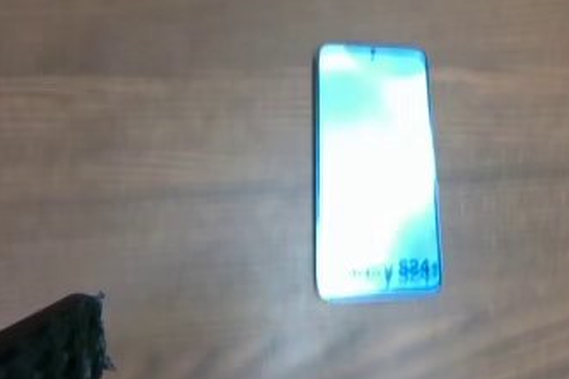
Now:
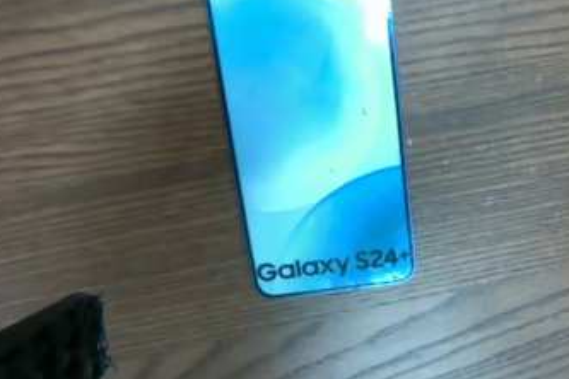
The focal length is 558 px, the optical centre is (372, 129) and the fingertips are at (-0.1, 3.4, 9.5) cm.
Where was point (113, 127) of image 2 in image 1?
[230, 147]
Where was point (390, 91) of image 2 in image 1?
[429, 147]
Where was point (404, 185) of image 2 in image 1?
[435, 213]
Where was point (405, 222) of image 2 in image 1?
[436, 241]
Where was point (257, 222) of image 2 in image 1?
[325, 229]
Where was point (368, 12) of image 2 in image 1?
[416, 97]
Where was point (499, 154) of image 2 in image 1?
[499, 205]
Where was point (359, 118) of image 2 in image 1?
[409, 161]
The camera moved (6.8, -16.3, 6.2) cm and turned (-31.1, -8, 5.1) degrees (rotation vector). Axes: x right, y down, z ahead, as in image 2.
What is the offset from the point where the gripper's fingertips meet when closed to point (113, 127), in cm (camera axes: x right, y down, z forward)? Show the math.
Match in image 1: (230, 147)
Lens distortion: small
With the camera's turn undone = (230, 147) rotated by (31.1, 8, -5.1) degrees = (286, -168)
Shift in y = -168 - 127 = -295 px
Pixels from centre = -168 - 129 = -297 px
Depth = (focal length · move down - pixels from centre · move ahead) / shift = (558 · (-16.3) - (-297) · 6.2) / (-295) = (-9095.4 - (-1841.4)) / (-295) = -7254 / (-295) = 24.6 cm
Right of the camera = (x - centre x) · depth / focal length = (113 - 372) · 24.6 / 558 = -11.4 cm
Down from the camera = (y - centre y) · depth / focal length = (127 - 129) · 24.6 / 558 = -0.1 cm
From the fingertips = (right, down, depth) - fingertips = (-11.4, -0.1, 24.6) - (-0.1, 3.4, 9.5) = (-11.3, -3.5, 15.1) cm
Between the fingers? no
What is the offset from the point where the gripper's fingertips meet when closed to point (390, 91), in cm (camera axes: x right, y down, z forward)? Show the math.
Match in image 1: (429, 147)
Lens distortion: small
With the camera's turn undone = (429, 147) rotated by (31.1, 8, -5.1) degrees = (513, -199)
Shift in y = -199 - 91 = -290 px
Pixels from centre = -199 - 129 = -328 px
Depth = (focal length · move down - pixels from centre · move ahead) / shift = (558 · (-16.3) - (-328) · 6.2) / (-290) = (-9095.4 - (-2033.6)) / (-290) = -7061.8 / (-290) = 24.4 cm
Right of the camera = (x - centre x) · depth / focal length = (390 - 372) · 24.4 / 558 = 0.8 cm
Down from the camera = (y - centre y) · depth / focal length = (91 - 129) · 24.4 / 558 = -1.7 cm
From the fingertips = (right, down, depth) - fingertips = (0.8, -1.7, 24.4) - (-0.1, 3.4, 9.5) = (0.9, -5.1, 14.9) cm
Between the fingers? no
